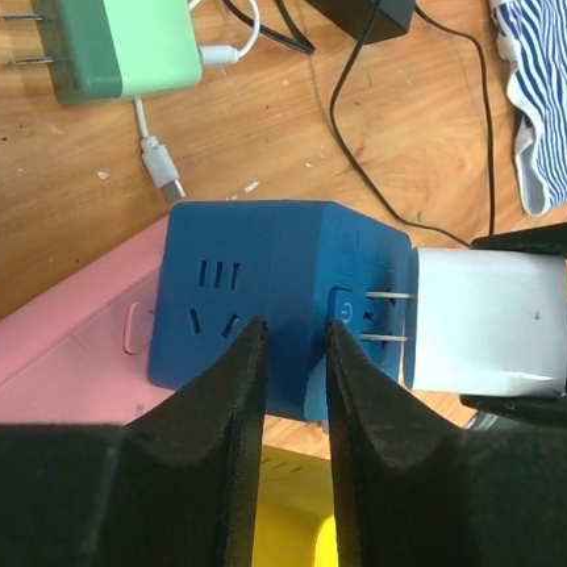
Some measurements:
> Which direction of camera yaw, right or left, would take the plug @ (113, 20) farther from the middle of the image?
Right.
> Which way must the camera pan, left or right, for the plug @ (113, 20) to leave the frame without ever passing the middle?
Right.
